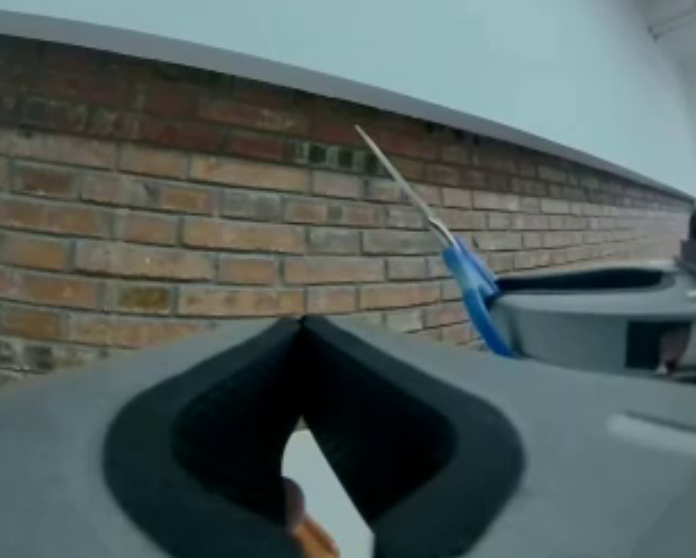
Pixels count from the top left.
the point at [157, 64] observed depth: 46.8cm
camera-to-point at [400, 123] distance: 76.4cm
the point at [146, 259] range from camera: 52.6cm
closest to lens, the scissors near [468, 275] or the point at [384, 85]: the scissors near [468, 275]
range the point at [384, 85] to the scissors near [468, 275]: 52.4cm
the point at [318, 114] observed depth: 65.1cm
viewer distance to the point at [5, 30]: 26.9cm
